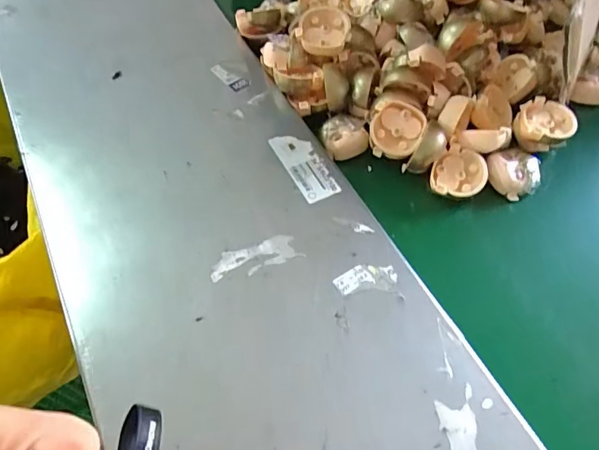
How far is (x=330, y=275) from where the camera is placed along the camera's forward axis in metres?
0.351

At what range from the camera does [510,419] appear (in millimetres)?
298

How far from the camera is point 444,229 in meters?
0.415

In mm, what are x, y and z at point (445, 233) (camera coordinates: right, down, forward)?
(129, 8, 413)

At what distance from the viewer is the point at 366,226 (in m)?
0.377

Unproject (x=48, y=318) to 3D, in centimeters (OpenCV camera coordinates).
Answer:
(-24.9, 9.3, 46.8)

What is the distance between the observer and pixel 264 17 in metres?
0.484

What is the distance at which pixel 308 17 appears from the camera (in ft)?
1.507

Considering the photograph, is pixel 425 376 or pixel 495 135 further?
pixel 495 135

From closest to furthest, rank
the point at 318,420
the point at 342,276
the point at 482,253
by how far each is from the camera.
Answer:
the point at 318,420
the point at 342,276
the point at 482,253

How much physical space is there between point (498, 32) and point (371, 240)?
28.8 centimetres

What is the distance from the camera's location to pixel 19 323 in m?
0.448

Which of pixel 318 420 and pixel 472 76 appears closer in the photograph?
pixel 318 420

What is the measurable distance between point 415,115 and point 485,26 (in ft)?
0.504

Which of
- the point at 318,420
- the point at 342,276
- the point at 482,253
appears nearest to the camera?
the point at 318,420

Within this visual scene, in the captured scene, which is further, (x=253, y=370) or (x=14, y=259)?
(x=14, y=259)

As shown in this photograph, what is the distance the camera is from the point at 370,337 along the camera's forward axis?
327mm

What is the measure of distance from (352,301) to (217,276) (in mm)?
103

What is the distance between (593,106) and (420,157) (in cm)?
21.6

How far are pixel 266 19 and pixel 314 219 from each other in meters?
0.238

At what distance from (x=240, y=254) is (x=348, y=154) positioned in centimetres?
15.2

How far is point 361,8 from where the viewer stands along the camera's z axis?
0.513 m

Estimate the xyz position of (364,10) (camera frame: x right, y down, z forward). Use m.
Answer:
(0.071, -0.232, 0.509)
